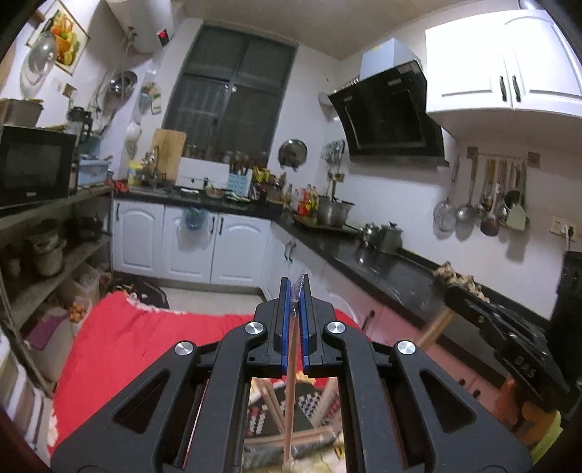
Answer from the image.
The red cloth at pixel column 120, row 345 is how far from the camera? 0.34m.
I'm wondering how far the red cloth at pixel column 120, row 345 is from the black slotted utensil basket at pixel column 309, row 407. 0.42m.
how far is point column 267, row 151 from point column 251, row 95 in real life 0.67m.
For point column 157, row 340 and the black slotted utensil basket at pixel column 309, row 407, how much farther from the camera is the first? 0.14m.
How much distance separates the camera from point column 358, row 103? 1.29m.
